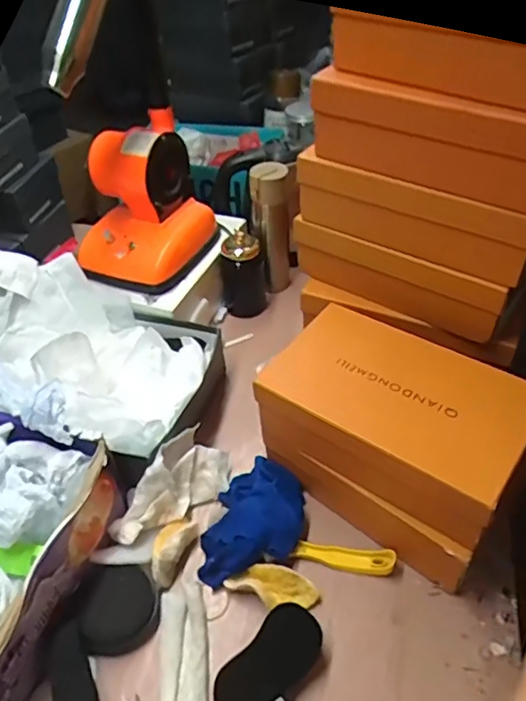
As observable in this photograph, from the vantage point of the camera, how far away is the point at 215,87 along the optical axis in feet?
3.859

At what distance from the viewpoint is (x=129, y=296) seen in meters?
0.859

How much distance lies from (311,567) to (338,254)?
38.9cm

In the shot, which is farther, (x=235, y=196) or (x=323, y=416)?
(x=235, y=196)

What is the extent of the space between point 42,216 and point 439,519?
3.004 feet

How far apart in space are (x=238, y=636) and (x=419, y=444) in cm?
29.1

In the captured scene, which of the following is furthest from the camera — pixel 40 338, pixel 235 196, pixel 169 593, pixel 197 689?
pixel 235 196

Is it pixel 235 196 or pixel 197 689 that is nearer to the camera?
pixel 197 689

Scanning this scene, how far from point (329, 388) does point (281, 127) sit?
31.73 inches

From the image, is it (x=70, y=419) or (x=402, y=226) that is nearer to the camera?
(x=402, y=226)

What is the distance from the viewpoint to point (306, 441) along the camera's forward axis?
25.59 inches

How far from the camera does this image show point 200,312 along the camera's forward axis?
93.1 centimetres

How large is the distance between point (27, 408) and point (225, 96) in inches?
33.65

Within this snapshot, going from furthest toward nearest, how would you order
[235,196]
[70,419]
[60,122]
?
1. [60,122]
2. [235,196]
3. [70,419]

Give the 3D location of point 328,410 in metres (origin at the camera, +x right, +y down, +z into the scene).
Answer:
(0.074, 0.068, 0.617)

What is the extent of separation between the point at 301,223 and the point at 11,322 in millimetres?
454

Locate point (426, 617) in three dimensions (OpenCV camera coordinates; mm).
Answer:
(182, 297, 608)

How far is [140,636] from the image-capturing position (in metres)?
0.605

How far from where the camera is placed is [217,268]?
915 millimetres

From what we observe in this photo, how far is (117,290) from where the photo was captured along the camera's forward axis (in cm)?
86.3

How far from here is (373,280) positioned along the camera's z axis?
0.699 meters

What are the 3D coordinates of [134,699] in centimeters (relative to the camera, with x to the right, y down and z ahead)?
(-13.3, 36.1, 56.5)

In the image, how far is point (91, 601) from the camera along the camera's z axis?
1.983ft
